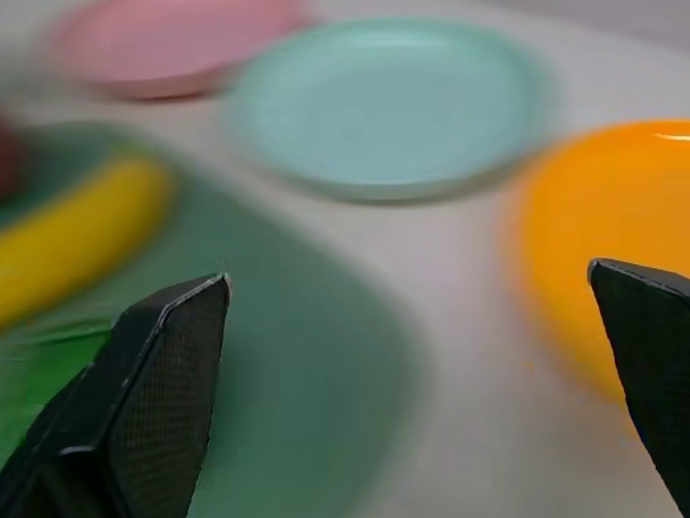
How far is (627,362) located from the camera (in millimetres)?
88

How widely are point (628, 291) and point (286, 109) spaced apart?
0.286 metres

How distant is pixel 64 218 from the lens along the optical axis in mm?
231

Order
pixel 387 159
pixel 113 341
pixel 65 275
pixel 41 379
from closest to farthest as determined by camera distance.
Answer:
pixel 113 341 < pixel 41 379 < pixel 65 275 < pixel 387 159

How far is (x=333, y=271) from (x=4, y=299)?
0.134 m

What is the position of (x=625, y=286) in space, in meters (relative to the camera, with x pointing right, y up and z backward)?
(0.048, -0.005, -0.088)

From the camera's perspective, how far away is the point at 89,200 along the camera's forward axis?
9.45 inches

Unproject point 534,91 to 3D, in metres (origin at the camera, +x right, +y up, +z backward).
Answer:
(0.116, 0.102, -0.313)

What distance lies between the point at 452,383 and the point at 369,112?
0.198 metres

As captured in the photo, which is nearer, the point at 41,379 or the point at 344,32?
the point at 41,379

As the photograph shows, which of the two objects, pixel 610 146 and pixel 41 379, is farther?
pixel 610 146

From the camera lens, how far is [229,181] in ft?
0.963

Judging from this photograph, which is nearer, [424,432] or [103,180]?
[424,432]

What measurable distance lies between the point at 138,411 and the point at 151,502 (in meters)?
0.012

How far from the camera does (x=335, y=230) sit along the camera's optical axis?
26.2cm

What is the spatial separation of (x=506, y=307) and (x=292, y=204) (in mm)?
123

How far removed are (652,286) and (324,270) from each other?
173 millimetres

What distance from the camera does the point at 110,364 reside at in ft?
0.217

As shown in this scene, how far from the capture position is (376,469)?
0.177 m

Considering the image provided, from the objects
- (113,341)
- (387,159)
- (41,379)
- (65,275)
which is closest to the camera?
(113,341)

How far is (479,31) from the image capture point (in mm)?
357

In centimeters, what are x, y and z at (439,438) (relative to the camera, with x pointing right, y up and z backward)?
(3.4, -6.4, -18.5)

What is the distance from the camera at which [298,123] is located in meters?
0.328
